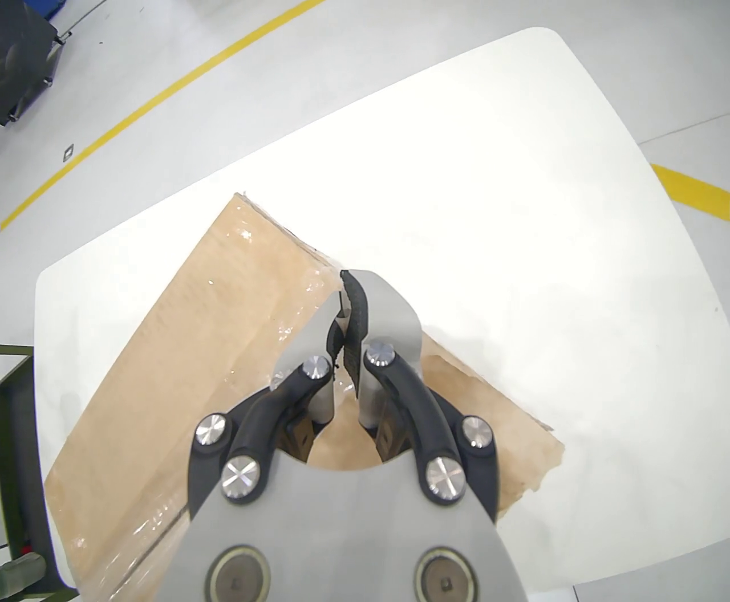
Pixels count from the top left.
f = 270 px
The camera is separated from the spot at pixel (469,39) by 102.0 centimetres.
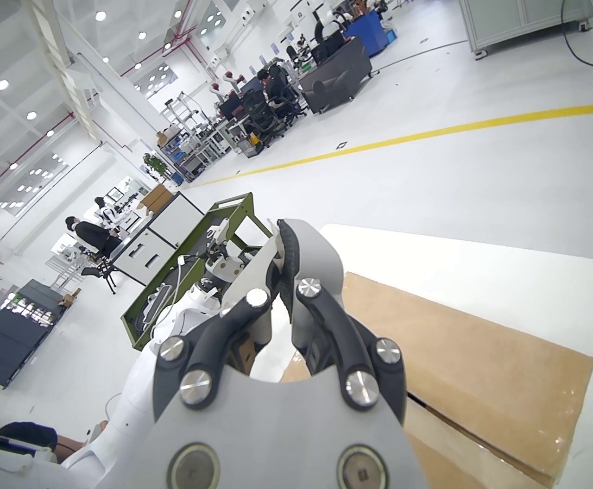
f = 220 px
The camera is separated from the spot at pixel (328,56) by 333.3 centimetres.
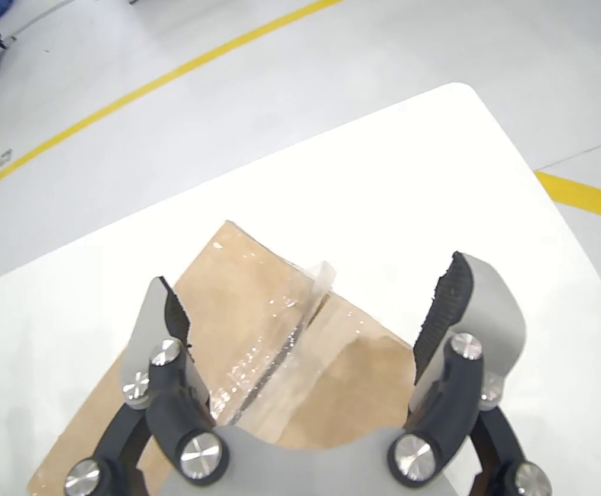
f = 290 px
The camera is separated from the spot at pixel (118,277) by 48.3 centimetres.
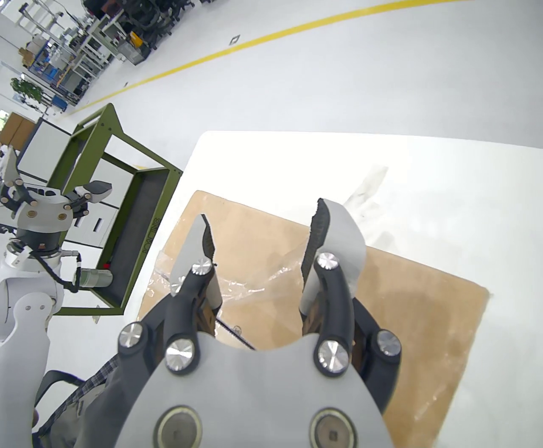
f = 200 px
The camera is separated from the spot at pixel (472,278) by 23.0 centimetres.
